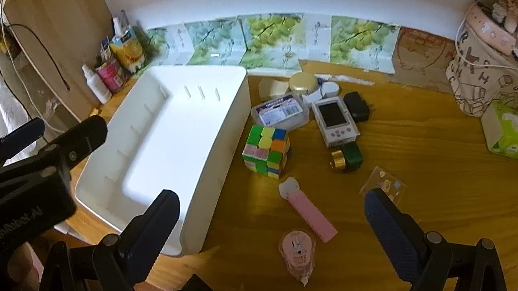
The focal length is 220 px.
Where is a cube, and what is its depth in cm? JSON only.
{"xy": [266, 152], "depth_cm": 30.1}
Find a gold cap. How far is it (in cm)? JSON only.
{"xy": [337, 159], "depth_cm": 30.7}
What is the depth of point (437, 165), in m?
0.305
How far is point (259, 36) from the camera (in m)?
0.507
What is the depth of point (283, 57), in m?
0.508
